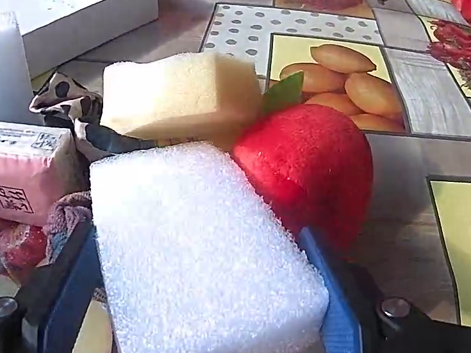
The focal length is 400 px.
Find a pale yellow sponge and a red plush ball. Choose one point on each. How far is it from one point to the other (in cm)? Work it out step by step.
Pale yellow sponge: pixel (182, 94), depth ~ 13.6 cm
Red plush ball: pixel (307, 168), depth ~ 13.9 cm
Difference in the image plane ~ 5.2 cm
Depth difference = 13.9 - 13.6 = 0.3 cm
Distance = sqrt(difference in the image plane**2 + depth difference**2) = sqrt(5.2**2 + 0.3**2) = 5.2 cm
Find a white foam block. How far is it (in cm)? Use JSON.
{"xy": [198, 264], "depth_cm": 10.0}
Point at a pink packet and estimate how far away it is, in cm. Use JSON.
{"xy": [6, 168], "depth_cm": 15.9}
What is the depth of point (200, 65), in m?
0.136
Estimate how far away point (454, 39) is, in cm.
33.8
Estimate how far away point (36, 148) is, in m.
0.160
